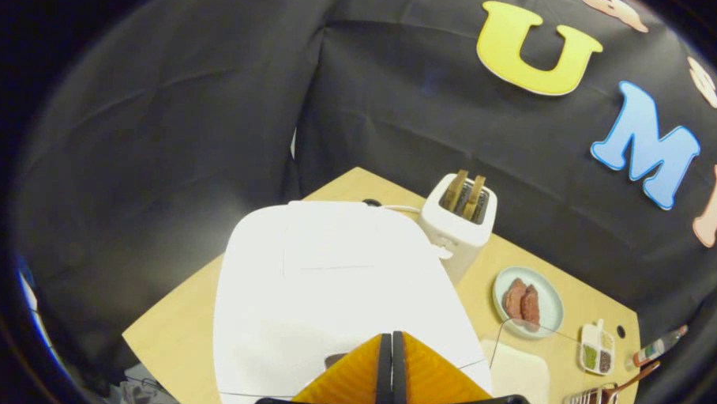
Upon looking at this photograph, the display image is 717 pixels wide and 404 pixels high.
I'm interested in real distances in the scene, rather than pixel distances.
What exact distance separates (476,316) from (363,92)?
2.607 ft

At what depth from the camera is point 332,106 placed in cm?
85.8

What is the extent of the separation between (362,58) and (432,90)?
0.882 ft

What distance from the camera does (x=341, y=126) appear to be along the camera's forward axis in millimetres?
877

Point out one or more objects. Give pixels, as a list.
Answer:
- white rice cooker (332, 279)

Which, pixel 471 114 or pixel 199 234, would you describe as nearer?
pixel 471 114

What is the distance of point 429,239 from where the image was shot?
0.43m

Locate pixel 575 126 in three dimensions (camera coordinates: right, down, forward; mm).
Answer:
(542, -247, 442)

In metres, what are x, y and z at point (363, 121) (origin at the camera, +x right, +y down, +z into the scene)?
(0.012, -0.311, 0.817)

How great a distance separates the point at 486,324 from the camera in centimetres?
41.7

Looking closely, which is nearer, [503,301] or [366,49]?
[503,301]

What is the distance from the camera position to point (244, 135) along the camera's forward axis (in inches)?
29.60

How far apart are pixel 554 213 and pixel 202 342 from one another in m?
0.90

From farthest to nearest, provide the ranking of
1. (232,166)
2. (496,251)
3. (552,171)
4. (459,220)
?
(232,166) → (496,251) → (552,171) → (459,220)

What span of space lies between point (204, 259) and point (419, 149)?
3.074ft

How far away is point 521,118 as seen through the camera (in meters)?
0.53

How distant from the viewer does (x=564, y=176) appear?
1.671 feet

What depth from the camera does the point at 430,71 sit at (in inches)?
24.01
